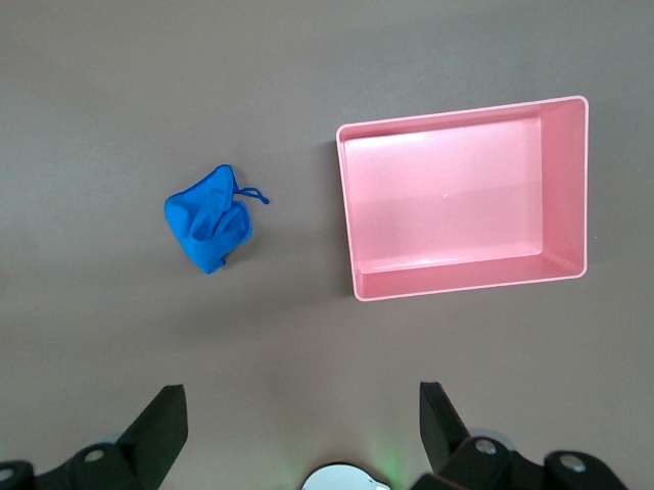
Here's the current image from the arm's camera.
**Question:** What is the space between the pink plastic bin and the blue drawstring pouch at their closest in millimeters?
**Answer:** 117 mm

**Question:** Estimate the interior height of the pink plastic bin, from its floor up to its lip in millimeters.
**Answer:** 92 mm

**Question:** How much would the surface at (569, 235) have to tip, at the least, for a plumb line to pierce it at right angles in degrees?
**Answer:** 85°

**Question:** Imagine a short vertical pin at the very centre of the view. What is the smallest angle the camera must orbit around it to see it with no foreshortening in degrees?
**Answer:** 79°

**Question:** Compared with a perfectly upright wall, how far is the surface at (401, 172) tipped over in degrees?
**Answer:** 90°

